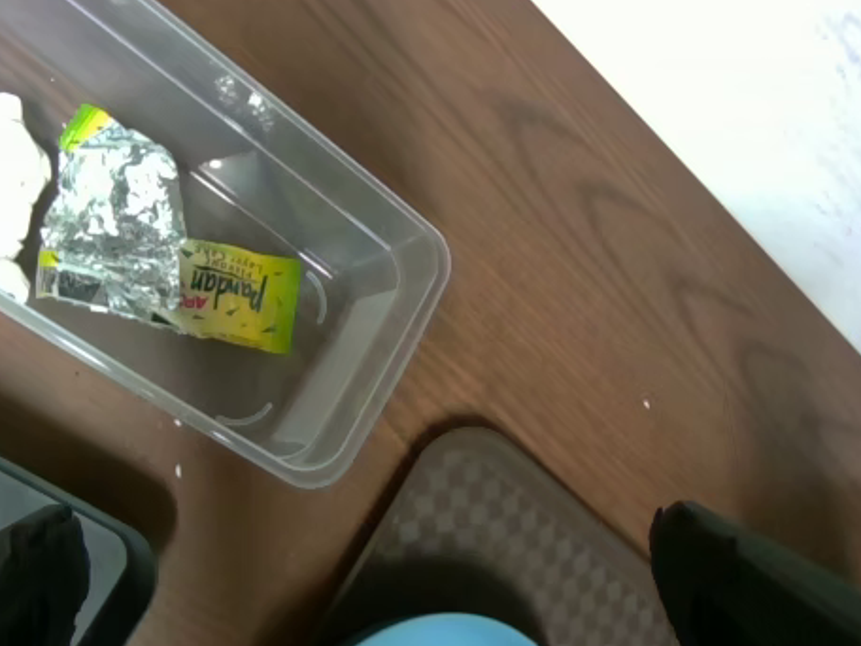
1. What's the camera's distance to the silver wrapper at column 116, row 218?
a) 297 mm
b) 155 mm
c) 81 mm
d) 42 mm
a)
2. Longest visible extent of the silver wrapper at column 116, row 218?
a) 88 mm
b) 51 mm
a)
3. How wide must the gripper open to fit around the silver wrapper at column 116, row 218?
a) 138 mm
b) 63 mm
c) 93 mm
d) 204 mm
b)
